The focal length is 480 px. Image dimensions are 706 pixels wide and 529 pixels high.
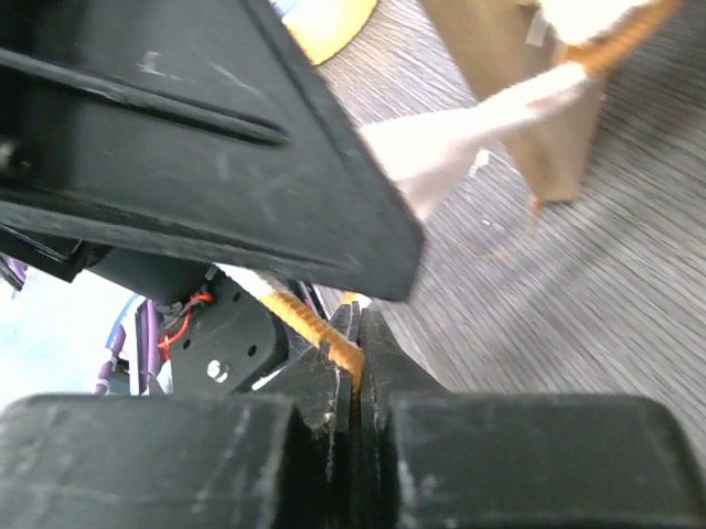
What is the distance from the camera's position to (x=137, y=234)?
8.0 centimetres

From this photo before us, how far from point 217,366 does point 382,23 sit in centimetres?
25.0

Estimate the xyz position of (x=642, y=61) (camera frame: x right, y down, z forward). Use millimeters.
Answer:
(114, -80, 183)

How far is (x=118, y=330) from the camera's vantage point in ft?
1.108

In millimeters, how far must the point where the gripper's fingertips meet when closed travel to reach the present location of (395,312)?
52

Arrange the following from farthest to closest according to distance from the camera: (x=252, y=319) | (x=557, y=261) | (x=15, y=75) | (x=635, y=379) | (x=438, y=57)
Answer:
(x=438, y=57)
(x=252, y=319)
(x=557, y=261)
(x=635, y=379)
(x=15, y=75)

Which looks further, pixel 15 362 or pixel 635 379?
pixel 15 362

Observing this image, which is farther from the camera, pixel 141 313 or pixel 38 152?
pixel 141 313

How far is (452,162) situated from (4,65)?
78 mm

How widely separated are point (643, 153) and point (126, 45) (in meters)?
0.164

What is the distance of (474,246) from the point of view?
0.190 meters

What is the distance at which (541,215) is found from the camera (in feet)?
0.586

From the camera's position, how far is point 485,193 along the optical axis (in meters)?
0.200

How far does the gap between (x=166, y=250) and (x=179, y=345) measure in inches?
7.88

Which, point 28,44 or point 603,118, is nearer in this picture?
point 28,44

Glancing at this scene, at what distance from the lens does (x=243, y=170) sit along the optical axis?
86 mm

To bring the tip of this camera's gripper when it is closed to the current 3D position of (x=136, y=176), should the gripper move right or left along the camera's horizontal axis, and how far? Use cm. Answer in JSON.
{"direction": "left", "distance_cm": 4.0}

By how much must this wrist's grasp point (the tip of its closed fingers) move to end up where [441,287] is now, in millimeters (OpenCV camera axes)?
(34, -8, 41)

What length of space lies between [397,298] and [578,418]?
59 mm

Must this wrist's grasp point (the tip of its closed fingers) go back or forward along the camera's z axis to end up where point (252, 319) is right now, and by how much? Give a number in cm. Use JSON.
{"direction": "forward", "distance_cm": 8.8}

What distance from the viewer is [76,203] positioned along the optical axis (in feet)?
0.272

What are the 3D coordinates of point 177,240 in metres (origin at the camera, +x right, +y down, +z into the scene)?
(-0.030, -0.004, 0.082)

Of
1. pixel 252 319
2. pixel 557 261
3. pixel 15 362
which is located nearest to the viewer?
pixel 557 261

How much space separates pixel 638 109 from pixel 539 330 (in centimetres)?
9.3

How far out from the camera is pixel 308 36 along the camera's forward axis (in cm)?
33.9

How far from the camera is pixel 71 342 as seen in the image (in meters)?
0.380

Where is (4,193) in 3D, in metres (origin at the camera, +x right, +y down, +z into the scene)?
(-0.056, -0.011, 0.077)
